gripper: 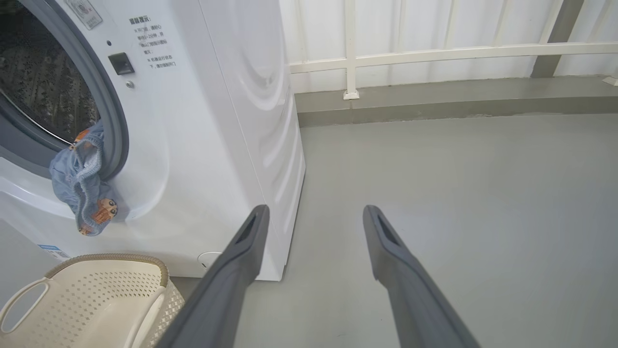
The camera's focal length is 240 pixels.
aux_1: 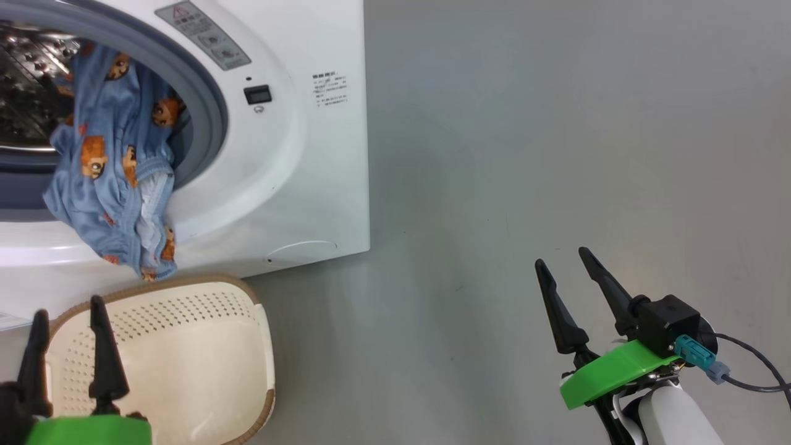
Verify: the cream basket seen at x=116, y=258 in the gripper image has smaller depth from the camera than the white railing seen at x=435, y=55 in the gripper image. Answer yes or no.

Yes.

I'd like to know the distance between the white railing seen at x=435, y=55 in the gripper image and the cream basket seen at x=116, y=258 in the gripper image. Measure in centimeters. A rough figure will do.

117 cm.

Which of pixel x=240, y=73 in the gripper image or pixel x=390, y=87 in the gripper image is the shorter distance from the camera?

Pixel x=240, y=73 in the gripper image.

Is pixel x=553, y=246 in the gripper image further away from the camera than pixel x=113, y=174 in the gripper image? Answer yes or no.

Yes.

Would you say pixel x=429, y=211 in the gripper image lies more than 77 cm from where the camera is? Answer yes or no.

No.

